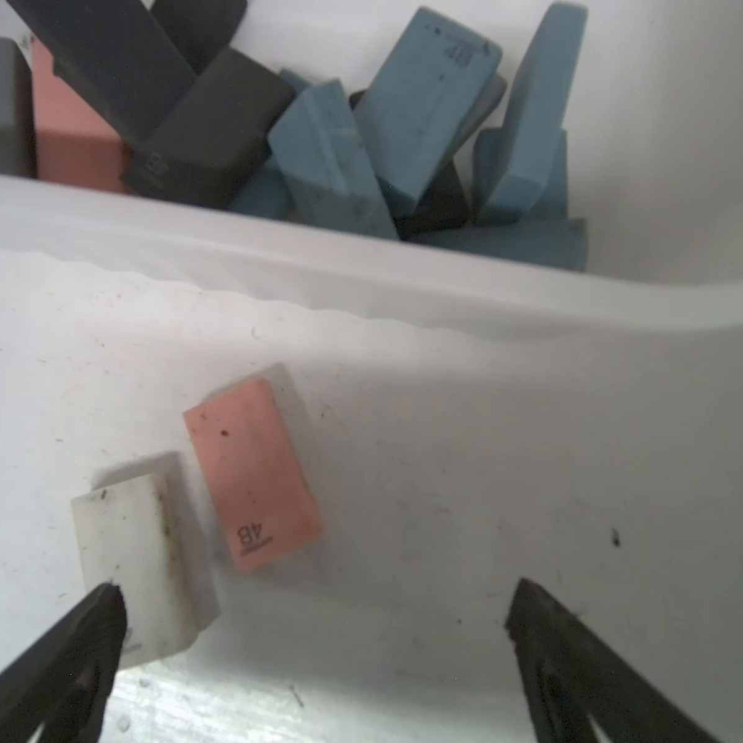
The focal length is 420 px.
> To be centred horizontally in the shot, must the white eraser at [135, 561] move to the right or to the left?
right
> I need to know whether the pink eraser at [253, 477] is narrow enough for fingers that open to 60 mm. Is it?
Yep
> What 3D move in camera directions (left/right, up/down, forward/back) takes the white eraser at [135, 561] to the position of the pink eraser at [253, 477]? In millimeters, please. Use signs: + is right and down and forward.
+32, -21, +1
